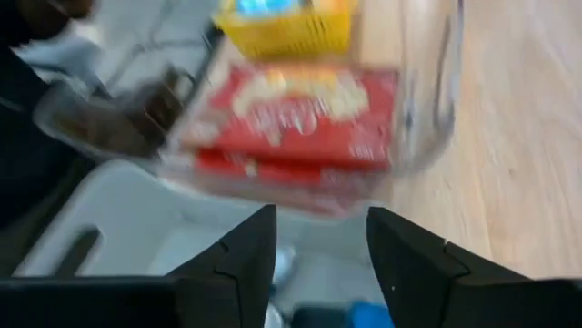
how far apart the surface at (348, 283) and the surface at (332, 98)
A rough figure will do.
13 cm

Tell me which of the surface at (343, 35) and the surface at (337, 270) is more distant from the lens.
the surface at (343, 35)

How far do you reckon the surface at (157, 272) is from the surface at (343, 35)? A rough figure will do.
28 cm

Say the depth of the surface at (531, 220). A rough figure will do.
18 cm

Depth-wise, the surface at (348, 283) or the surface at (157, 272): which comes first?
the surface at (348, 283)

Estimate how far from the lens the surface at (332, 98) is. A rough figure will do.
23 cm

What distance separates the surface at (300, 244) from the camera? A rough figure will do.
21 cm

